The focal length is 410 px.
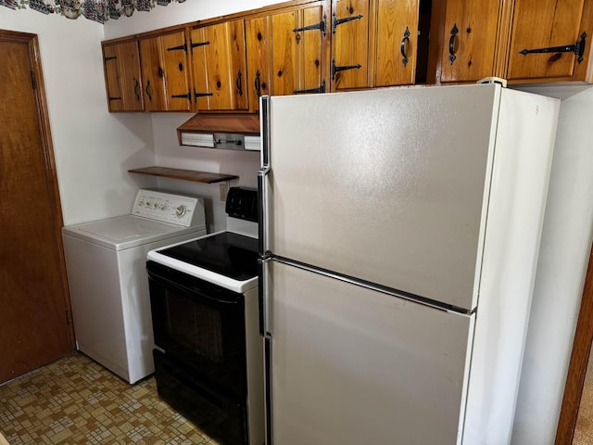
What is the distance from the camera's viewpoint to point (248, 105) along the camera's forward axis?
2041 millimetres

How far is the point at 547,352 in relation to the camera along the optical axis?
1687 mm

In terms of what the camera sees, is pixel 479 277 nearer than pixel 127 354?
Yes

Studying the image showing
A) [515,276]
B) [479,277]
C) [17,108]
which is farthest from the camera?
[17,108]

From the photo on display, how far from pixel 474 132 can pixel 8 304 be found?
286 cm

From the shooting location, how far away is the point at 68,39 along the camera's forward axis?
8.57ft

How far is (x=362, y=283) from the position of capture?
4.42 feet

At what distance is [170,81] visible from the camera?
2357mm

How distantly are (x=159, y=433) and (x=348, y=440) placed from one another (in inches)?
48.3

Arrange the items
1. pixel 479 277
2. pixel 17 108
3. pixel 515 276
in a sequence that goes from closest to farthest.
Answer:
pixel 479 277
pixel 515 276
pixel 17 108

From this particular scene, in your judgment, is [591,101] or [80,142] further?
[80,142]

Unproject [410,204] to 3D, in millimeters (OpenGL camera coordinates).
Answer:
(329, 52, -1193)

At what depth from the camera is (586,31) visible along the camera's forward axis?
3.86 ft

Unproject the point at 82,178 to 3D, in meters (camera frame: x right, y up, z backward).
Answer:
(-1.46, 0.30, -2.80)

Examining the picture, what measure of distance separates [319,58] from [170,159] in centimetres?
170

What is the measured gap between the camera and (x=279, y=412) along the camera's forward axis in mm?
1761

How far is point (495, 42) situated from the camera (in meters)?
1.32

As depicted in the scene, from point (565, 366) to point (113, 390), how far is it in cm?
246

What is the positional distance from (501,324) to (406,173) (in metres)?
0.63

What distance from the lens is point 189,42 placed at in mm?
2197

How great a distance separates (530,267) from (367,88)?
3.01 feet

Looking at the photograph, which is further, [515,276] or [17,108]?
[17,108]

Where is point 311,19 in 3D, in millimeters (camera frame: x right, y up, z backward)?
(64, 845, -1719)
